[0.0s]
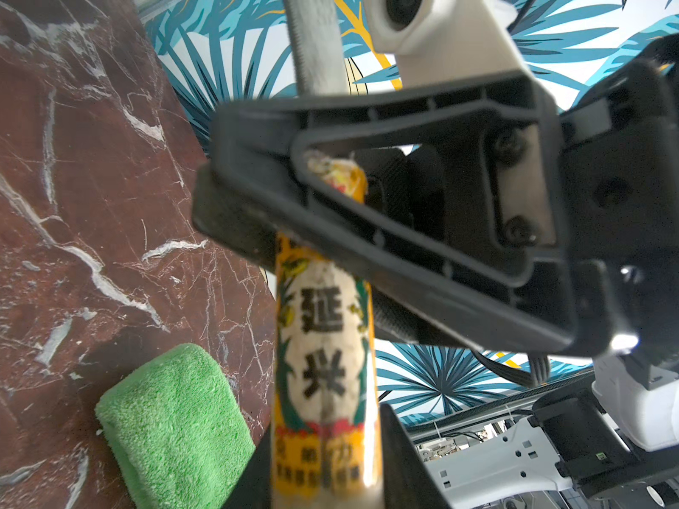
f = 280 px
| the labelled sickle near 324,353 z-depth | 6 centimeters |
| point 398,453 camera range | 7 centimeters |
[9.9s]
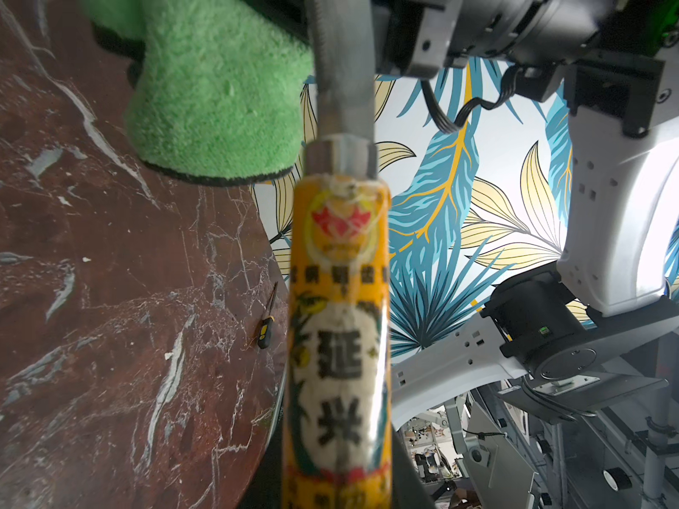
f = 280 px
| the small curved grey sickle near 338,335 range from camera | 5 centimeters |
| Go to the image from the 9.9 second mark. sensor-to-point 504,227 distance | 64 centimeters |
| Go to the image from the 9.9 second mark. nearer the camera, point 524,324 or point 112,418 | Point 112,418 |
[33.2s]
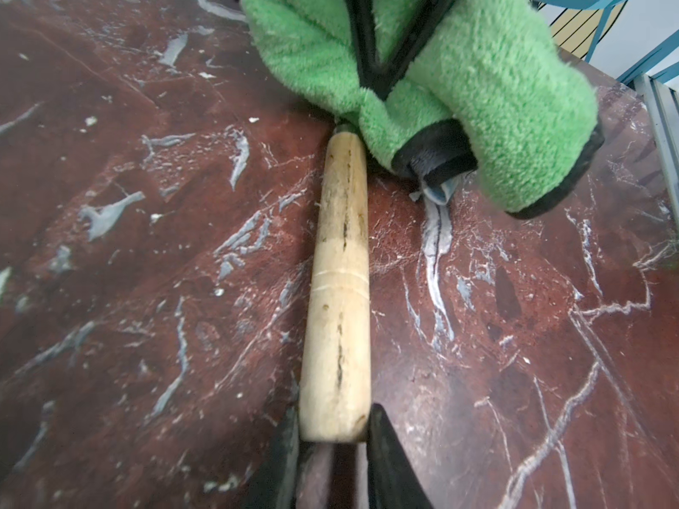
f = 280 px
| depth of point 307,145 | 16 centimeters |
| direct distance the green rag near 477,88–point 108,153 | 16 centimeters |
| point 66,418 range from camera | 8 centimeters |
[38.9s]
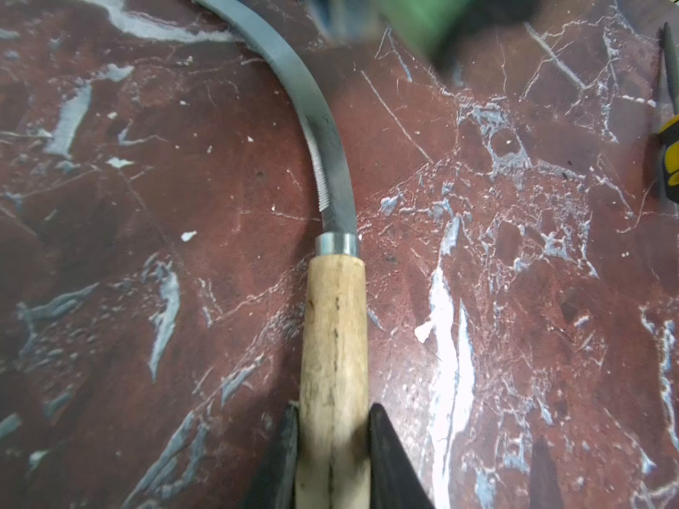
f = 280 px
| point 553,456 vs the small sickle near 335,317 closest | The small sickle near 335,317 |
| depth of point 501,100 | 17 centimeters |
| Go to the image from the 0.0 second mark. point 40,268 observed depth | 19 centimeters |
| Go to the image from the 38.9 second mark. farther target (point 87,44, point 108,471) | Point 87,44 |
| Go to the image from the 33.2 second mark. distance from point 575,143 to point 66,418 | 19 centimeters |
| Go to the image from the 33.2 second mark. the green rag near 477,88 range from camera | 11 centimeters |
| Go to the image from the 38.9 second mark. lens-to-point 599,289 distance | 15 centimeters |
